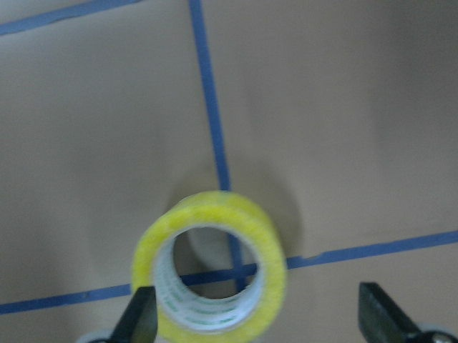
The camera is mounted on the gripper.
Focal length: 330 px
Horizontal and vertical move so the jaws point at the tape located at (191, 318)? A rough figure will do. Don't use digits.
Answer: four centimetres left, seven centimetres down
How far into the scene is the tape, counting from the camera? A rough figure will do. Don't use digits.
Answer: twenty-six centimetres
